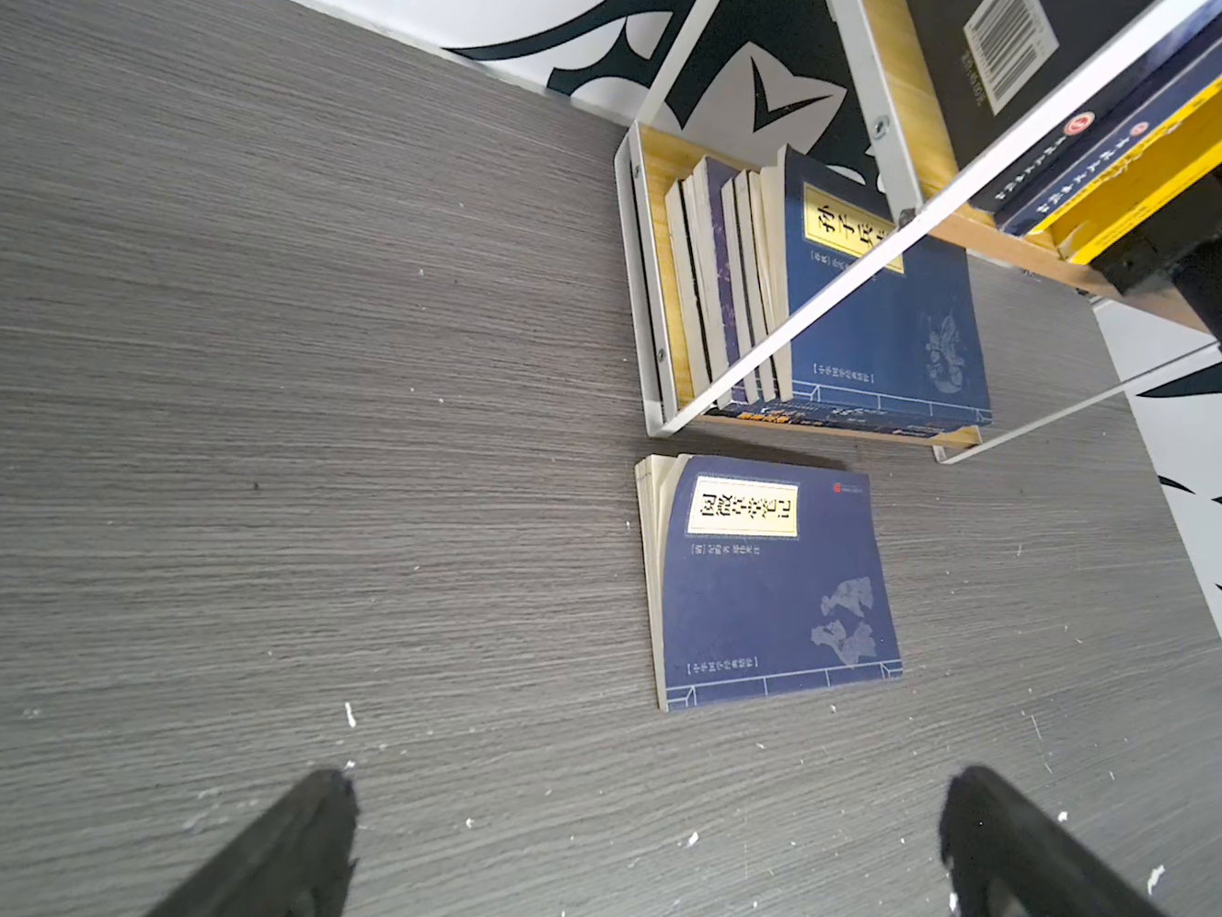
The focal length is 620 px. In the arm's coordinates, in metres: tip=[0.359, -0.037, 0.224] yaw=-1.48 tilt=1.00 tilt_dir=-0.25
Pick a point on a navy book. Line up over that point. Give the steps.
Navy book: pixel (773, 586)
Spot straight below the gripper: (413, 790)
Gap right in the picture ≈ 0.194 m
Gap up in the picture ≈ 0.102 m
Picture right, in the arm's axes = (cos(yaw), sin(yaw)) = (cos(-1.48), sin(-1.48)) = (0.091, -0.996)
Picture up, in the arm's axes = (-sin(yaw), cos(yaw)) = (0.996, 0.091)
Move = gap right * picture right + gap up * picture up = 0.194 * (0.091, -0.996) + 0.102 * (0.996, 0.091) = (0.119, -0.184) m
Goal = tip + move = (0.359, -0.037) + (0.119, -0.184) = (0.478, -0.221) m
Distance to move = sqrt(0.119^2 + (-0.184)^2) = 0.219 m
Lined up already (within 0.02 m)? 0.219 >= 0.02, so no
